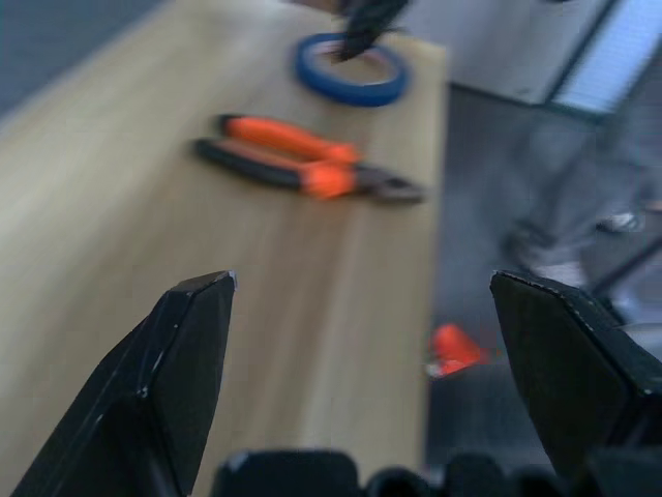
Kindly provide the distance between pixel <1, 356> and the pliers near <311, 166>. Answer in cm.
Around 19.3 cm
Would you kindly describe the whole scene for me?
A light wooden table holds a tool with orange and black handles and a blue ring near its far end, with dark gripper fingers at the bottom of the view. To the right, the dark floor has a blurry red object on it, and part of a person's legs and shoes seems to be visible in the background.
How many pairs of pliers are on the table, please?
There is one pair of pliers on the table.
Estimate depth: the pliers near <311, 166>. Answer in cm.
Around 26.8 cm
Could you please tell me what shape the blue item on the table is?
The blue item is ring-shaped, like a roll of tape.
